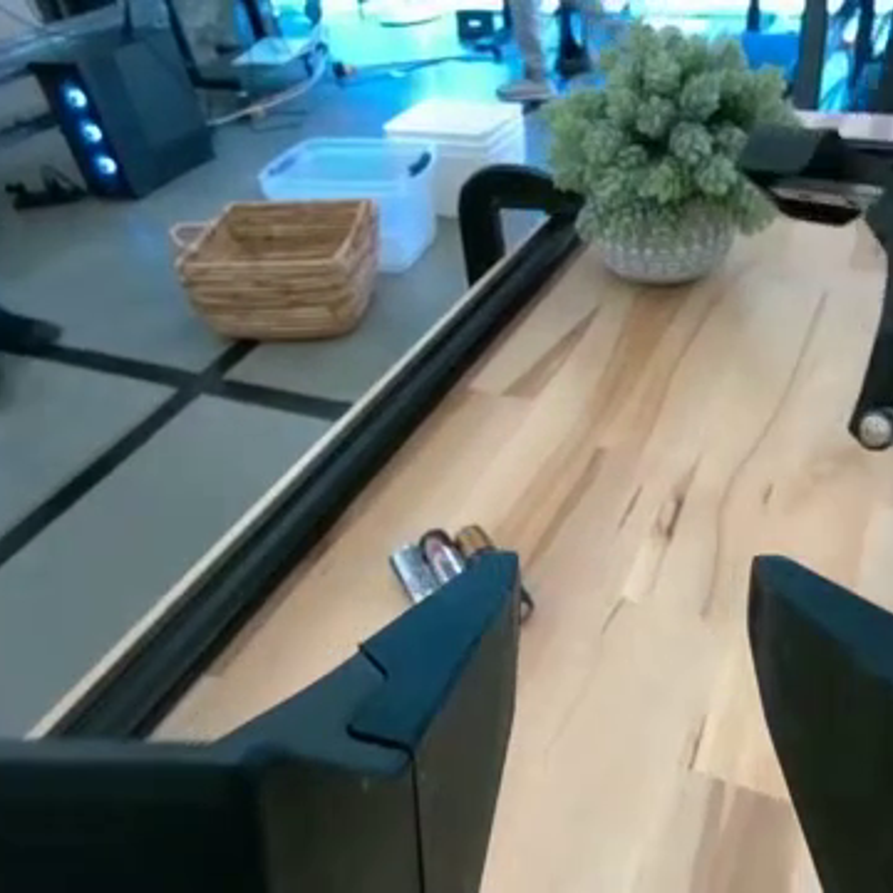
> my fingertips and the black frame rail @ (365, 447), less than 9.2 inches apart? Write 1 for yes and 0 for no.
0
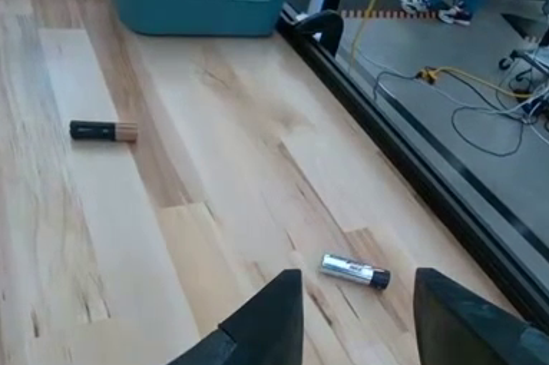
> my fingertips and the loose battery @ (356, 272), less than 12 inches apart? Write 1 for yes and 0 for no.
1
